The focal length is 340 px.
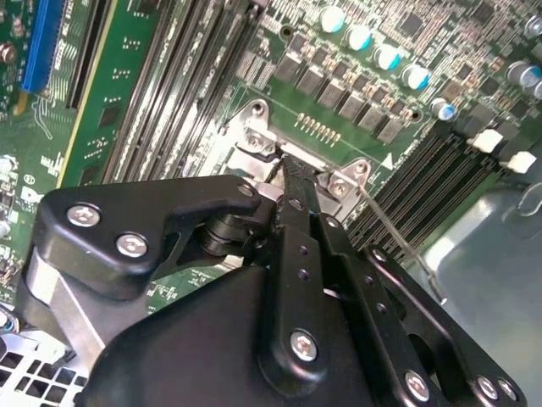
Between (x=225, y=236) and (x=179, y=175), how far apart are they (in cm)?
6.6

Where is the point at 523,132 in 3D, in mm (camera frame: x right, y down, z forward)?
(115, -31, 150)

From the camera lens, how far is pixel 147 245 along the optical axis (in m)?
0.07

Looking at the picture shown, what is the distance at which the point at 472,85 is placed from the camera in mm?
139

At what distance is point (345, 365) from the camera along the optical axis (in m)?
0.07

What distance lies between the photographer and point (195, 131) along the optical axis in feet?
0.49

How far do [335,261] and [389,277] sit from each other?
22 mm

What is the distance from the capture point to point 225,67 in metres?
0.14

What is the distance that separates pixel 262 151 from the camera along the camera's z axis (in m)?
0.15

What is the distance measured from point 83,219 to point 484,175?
167mm

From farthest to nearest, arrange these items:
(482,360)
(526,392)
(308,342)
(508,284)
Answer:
1. (508,284)
2. (526,392)
3. (482,360)
4. (308,342)

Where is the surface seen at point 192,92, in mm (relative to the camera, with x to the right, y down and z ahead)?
(-32, -46, 141)

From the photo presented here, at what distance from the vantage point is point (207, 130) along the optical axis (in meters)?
0.15

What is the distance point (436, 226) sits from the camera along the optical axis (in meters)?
0.18

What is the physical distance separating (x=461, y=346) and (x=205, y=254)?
0.08 metres

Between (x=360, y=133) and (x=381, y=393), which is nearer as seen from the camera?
(x=381, y=393)

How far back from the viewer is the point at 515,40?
0.13m

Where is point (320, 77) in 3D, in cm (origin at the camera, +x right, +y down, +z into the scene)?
(2.0, -4.9, 13.2)

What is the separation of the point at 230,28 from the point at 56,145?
9.8 centimetres

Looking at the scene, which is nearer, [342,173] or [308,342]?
[308,342]

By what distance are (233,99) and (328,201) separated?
64 mm

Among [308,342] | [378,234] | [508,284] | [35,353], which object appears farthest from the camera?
[35,353]
